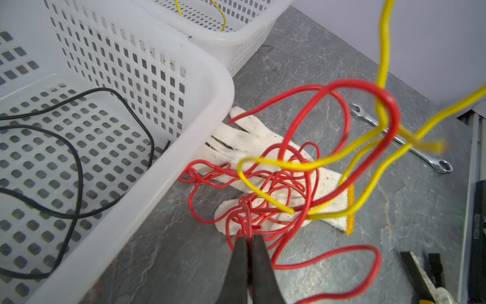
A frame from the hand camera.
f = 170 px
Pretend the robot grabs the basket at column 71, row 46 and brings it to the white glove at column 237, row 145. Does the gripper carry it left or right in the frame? Right.
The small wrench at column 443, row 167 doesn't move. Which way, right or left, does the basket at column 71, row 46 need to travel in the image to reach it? Right.
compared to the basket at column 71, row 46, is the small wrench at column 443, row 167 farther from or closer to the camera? Farther.
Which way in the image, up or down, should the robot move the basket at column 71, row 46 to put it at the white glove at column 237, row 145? Down.
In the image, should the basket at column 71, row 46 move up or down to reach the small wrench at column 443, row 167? Down.
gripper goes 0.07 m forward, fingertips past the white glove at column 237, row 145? No.
